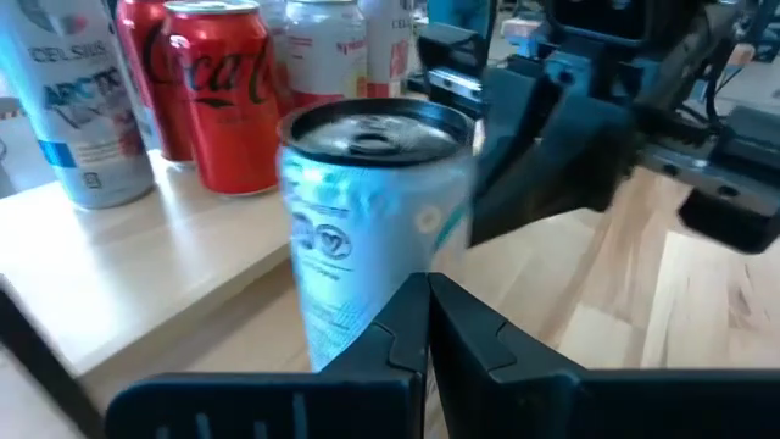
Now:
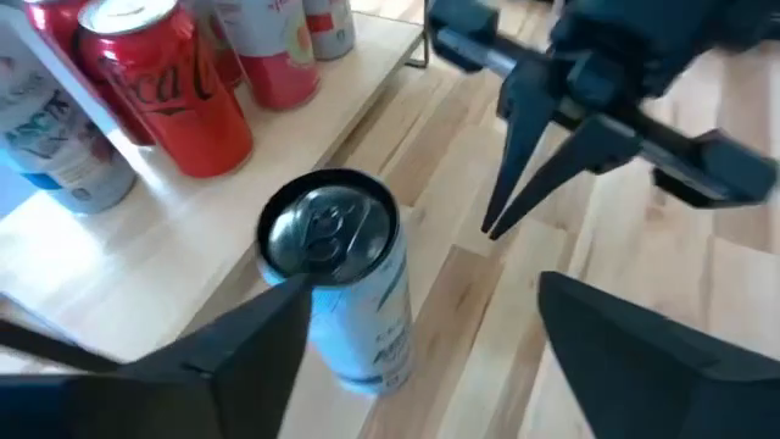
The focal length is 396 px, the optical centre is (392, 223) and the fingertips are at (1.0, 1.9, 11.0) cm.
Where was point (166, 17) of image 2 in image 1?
[244, 12]
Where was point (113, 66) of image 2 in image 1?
[179, 44]
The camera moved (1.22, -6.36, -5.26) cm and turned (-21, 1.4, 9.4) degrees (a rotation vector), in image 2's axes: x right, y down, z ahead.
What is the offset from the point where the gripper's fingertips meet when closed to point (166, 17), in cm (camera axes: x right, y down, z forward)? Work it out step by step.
Match in image 1: (244, 12)
Lens distortion: small
With the camera's turn undone = (244, 12) rotated by (21, -1.4, -9.4) degrees = (123, -194)
Parallax in y = -194 - 17 = -211 px
Pixels from centre = -194 - 223 = -417 px
Depth = (focal length · move down - pixels from centre · move ahead) / parallax = (396 · (-6.36) - (-417) · (-5.26)) / (-211) = (-2518.56 - 2193.42) / (-211) = -4711.98 / (-211) = 22.3 cm
Right of the camera ≈ -12.9 cm
Down from the camera ≈ -11.7 cm
From the fingertips = (right, down, depth) - fingertips = (-12.9, -11.7, 22.3) - (1.0, 1.9, 11.0) = (-13.9, -13.6, 11.3) cm
Is that point where the fingertips would close? no
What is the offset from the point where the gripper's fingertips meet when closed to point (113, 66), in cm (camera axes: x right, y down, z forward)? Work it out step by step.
Match in image 1: (179, 44)
Lens distortion: small
With the camera's turn undone = (179, 44) rotated by (21, -1.4, -9.4) degrees = (57, -126)
Parallax in y = -126 - 66 = -192 px
Pixels from centre = -126 - 223 = -349 px
Depth = (focal length · move down - pixels from centre · move ahead) / parallax = (396 · (-6.36) - (-349) · (-5.26)) / (-192) = (-2518.56 - 1835.74) / (-192) = -4354.3 / (-192) = 22.7 cm
Right of the camera ≈ -16.2 cm
Down from the camera ≈ -9.1 cm
From the fingertips = (right, down, depth) - fingertips = (-16.2, -9.1, 22.7) - (1.0, 1.9, 11.0) = (-17.2, -11.0, 11.7) cm
Is that point where the fingertips would close? no
